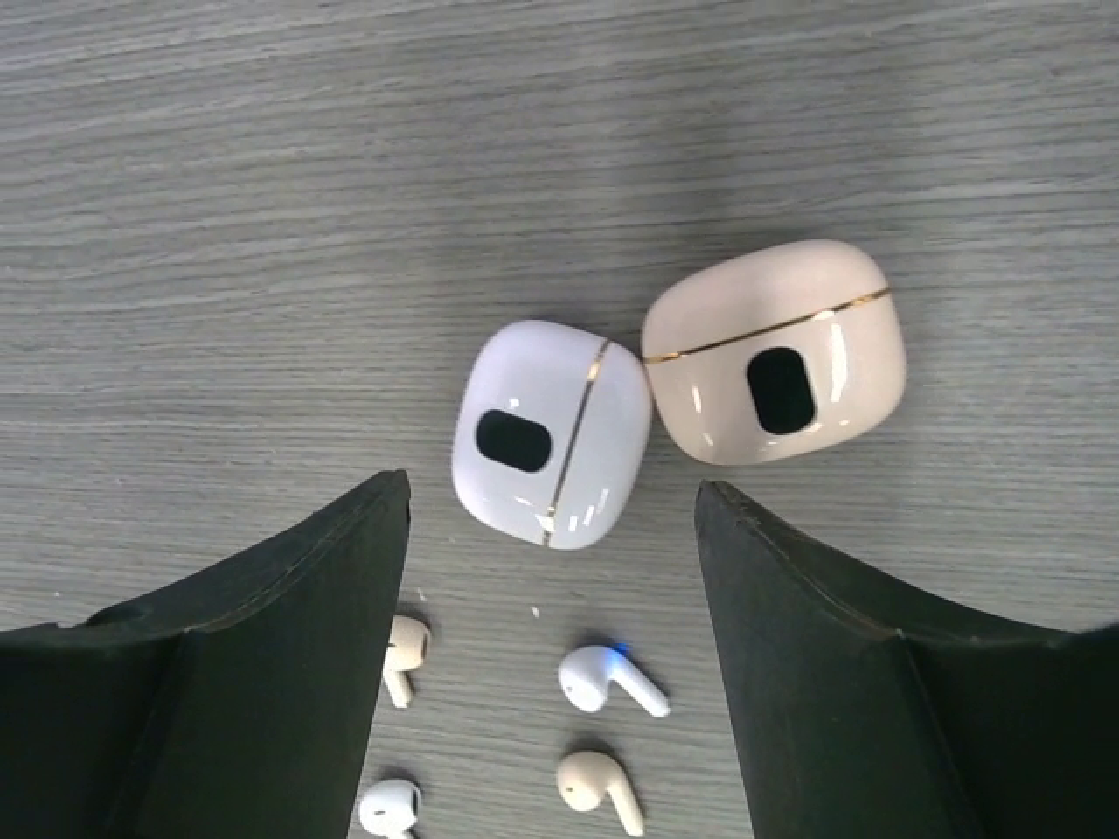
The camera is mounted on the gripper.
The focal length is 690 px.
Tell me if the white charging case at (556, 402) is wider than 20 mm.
yes

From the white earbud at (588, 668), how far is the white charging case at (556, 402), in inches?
3.1 in

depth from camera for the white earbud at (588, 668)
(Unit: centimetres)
18.5 cm

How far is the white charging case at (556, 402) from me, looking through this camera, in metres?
0.154 m

